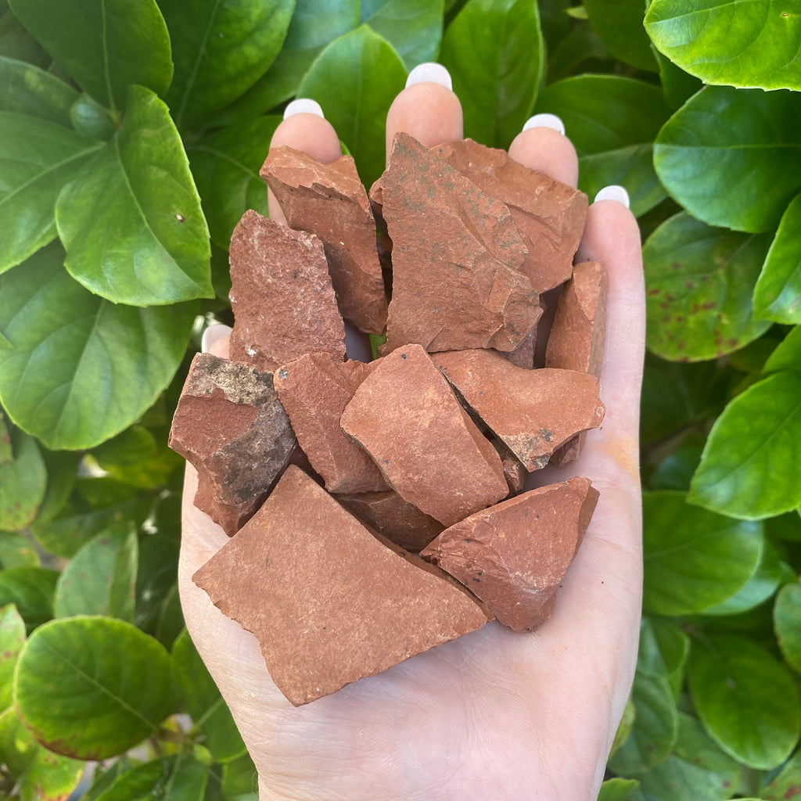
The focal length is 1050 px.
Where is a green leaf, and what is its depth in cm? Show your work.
Location: (137, 214)
Edges: (134, 87), (140, 304)
Size in the image = √((140 − 134)² + (304 − 87)²) = 217 px
Real size ≈ 5.2 cm
Depth = focal length × real size / size in the image = 1050 × 5.2 / 217 = 25.2 cm
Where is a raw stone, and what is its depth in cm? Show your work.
Location: (329, 594)
Edges: (219, 553), (473, 630)
Size in the image = √((473 − 219)² + (630 − 553)²) = 265 px
Real size ≈ 6.2 cm
Depth = focal length × real size / size in the image = 1050 × 6.2 / 265 = 24.6 cm
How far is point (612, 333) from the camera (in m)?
0.292
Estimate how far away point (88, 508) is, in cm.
35.2
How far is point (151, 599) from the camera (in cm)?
34.8
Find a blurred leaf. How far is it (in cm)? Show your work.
Location: (93, 686)
Edges: (16, 684), (173, 687)
Size in the image = √((173 − 16)² + (687 − 684)²) = 157 px
Real size ≈ 4.3 cm
Depth = focal length × real size / size in the image = 1050 × 4.3 / 157 = 28.8 cm
